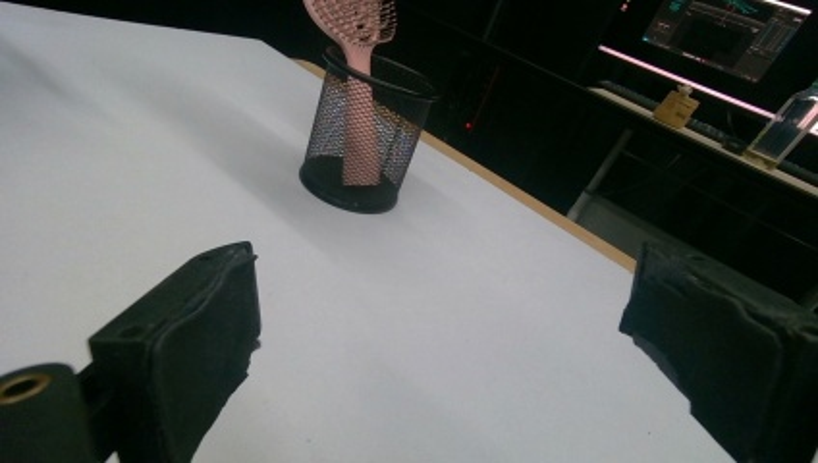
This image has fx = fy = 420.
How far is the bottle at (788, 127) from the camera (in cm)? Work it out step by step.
Actual span ≈ 7.8 cm
Edge pixels: (776, 115), (800, 138)
Apparent span = √((800 - 776)² + (138 - 115)²) = 33 px
Depth = focal length · actual span / apparent span = 420 · 7.8 / 33 = 99.3 cm
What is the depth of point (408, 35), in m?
1.62
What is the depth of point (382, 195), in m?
0.33
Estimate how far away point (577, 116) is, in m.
1.57
